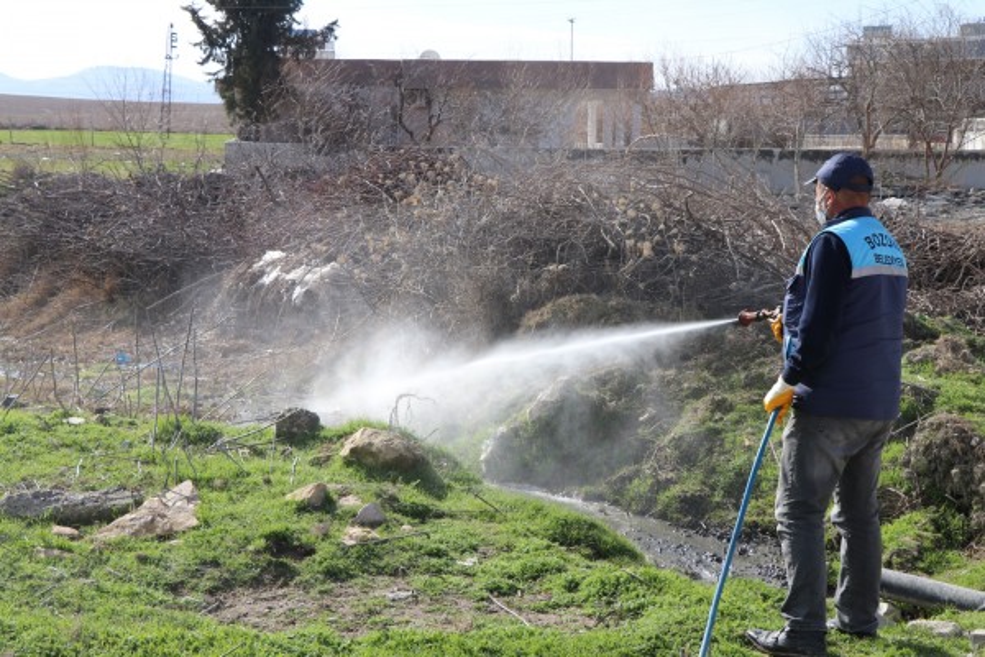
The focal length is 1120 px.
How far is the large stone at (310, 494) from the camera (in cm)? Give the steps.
Opposite edges: (285, 496), (329, 496)
Actual size ~ 27.4 cm
Size in the image = 329 - 285 = 44 px
Distance = focal length * actual size / size in the image = 1120 * 27.4 / 44 = 697.5 cm
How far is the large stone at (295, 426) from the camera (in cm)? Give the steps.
Opposite edges: (274, 426), (322, 426)
Actual size ~ 37.7 cm
Size in the image = 322 - 274 = 48 px
Distance = focal length * actual size / size in the image = 1120 * 37.7 / 48 = 879.7 cm
